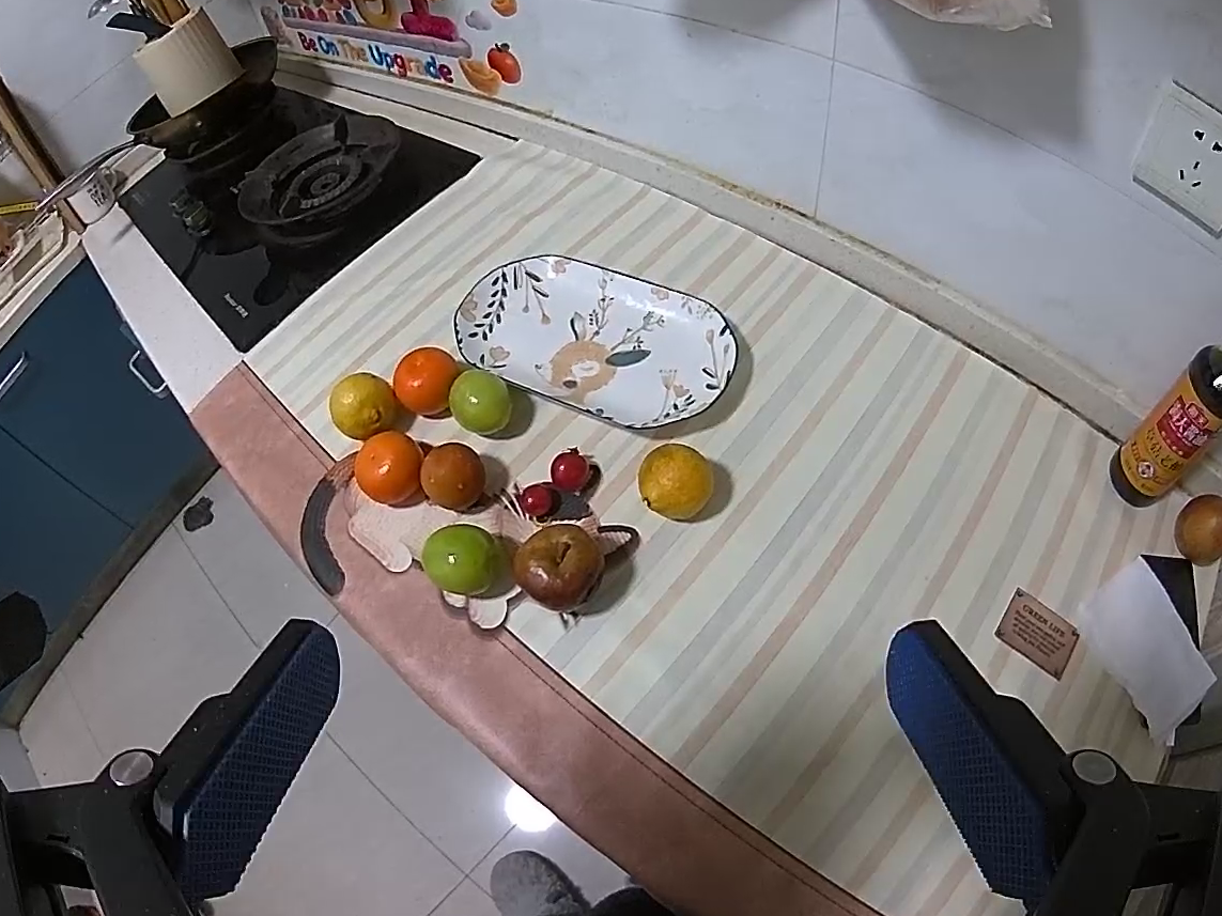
Scanning the photo from left to right, which object comes up first: the green apple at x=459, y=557 or the yellow lemon-like fruit at x=673, y=475?
The green apple
Answer false or true: the yellow lemon-like fruit at x=673, y=475 is to the left of the green apple.
False
With y growing downward, would a filter keeping objects whose y is smaller than the y of the orange at x=423, y=378 keep the green apple?
No
Looking from the bottom of the picture upward, is the green apple seen later than the orange at x=423, y=378?
No
